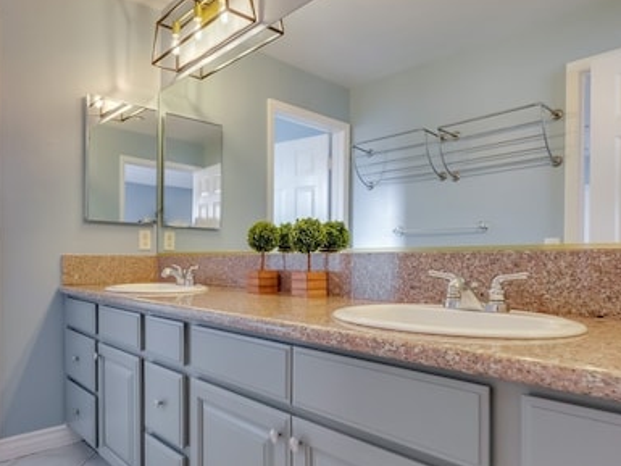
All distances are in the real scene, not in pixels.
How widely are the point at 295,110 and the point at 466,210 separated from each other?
78 centimetres

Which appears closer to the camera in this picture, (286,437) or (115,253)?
(286,437)

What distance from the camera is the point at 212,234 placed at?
219 cm

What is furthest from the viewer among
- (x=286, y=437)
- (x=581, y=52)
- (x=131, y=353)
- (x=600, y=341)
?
(x=131, y=353)

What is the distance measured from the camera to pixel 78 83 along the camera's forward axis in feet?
7.18

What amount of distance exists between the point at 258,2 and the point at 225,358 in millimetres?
1469

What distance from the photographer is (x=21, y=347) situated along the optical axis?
1932 millimetres

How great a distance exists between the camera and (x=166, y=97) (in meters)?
2.45

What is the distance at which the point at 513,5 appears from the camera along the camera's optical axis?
1293 millimetres

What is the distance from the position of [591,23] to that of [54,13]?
86.2 inches

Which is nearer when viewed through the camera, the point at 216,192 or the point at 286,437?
the point at 286,437

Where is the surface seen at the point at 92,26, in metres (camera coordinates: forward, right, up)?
(2.25, -1.12, 1.05)

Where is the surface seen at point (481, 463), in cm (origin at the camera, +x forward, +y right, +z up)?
(69, 25, -35)

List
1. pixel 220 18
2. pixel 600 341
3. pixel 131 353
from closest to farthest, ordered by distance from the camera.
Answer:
pixel 600 341, pixel 131 353, pixel 220 18

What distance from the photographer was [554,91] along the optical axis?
3.89 feet

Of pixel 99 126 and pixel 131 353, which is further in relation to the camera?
pixel 99 126

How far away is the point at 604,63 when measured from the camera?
44.2 inches

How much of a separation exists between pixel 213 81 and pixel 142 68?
512mm

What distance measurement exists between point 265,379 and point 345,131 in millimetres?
892

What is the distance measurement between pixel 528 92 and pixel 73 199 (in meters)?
1.96

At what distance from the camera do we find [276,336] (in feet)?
3.22

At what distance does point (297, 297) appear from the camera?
1.55 meters

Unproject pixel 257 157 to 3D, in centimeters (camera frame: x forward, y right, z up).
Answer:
(197, -24, 32)
